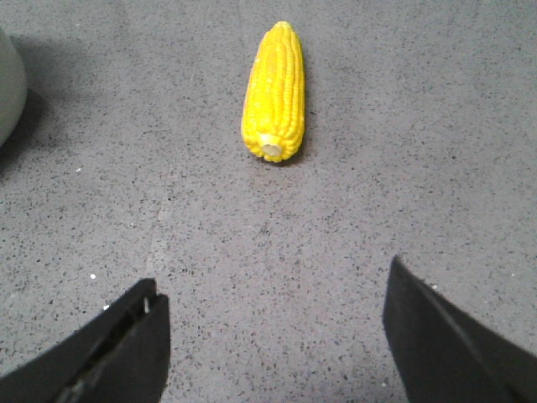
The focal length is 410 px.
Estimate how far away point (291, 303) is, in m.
0.277
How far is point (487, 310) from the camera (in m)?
0.267
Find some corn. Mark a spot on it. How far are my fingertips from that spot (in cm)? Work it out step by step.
Where the fingertips would meet: pixel (276, 305), depth: about 11.7 cm
Corn: pixel (273, 113), depth: about 32.5 cm
Ahead = object depth - fingertip depth = 32.5 - 11.7 = 20.8 cm
Right of the fingertips: about 0.3 cm
Down from the fingertips: about -9.3 cm
Straight-line distance = sqrt(ahead^2 + right^2 + down^2) = sqrt(20.8^2 + 0.3^2 + (-9.3)^2) = 22.8 cm
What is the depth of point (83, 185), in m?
0.348
